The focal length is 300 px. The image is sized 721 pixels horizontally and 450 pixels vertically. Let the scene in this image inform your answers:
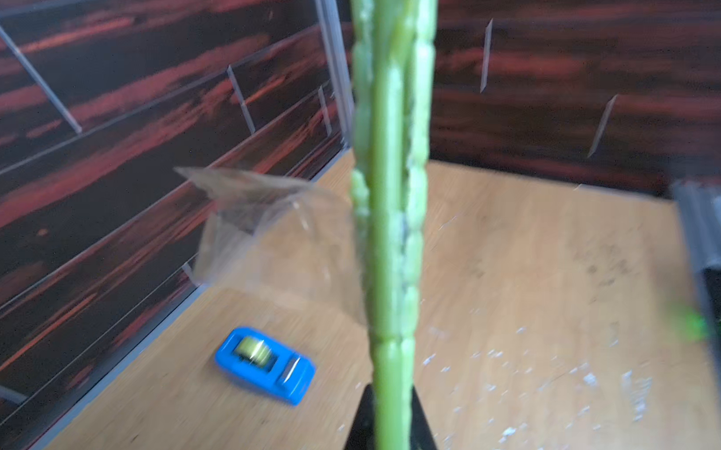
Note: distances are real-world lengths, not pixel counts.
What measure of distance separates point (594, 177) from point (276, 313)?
0.645 m

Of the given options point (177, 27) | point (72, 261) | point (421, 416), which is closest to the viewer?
point (421, 416)

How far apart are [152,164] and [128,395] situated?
0.294 metres

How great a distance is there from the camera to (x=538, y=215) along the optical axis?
1.721ft

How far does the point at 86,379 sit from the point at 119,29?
42.9 cm

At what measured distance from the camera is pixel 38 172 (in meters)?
0.351

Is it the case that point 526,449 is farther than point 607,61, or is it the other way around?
point 607,61

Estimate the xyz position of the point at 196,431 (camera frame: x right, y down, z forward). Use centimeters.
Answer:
(-19.6, 23.4, 37.2)

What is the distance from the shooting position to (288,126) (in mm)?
639

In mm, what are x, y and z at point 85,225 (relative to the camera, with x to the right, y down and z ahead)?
(-335, 1, 395)

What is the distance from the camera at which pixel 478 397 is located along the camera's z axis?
1.113 ft

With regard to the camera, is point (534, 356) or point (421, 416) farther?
point (534, 356)

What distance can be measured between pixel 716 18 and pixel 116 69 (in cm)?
77.8

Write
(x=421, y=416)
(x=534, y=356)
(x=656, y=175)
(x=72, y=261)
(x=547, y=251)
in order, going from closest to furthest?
(x=421, y=416)
(x=534, y=356)
(x=72, y=261)
(x=547, y=251)
(x=656, y=175)

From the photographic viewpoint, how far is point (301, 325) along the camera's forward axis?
0.449 metres

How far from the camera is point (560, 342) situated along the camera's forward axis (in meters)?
0.363

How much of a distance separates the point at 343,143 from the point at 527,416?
2.225ft

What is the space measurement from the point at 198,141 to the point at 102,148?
0.398 ft

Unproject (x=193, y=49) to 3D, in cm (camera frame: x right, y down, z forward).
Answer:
(-23.7, -23.5, 45.1)

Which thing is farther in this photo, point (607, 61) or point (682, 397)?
point (607, 61)

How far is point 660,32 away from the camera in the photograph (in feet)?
1.320

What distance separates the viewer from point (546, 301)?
0.407 m

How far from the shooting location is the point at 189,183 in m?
0.492
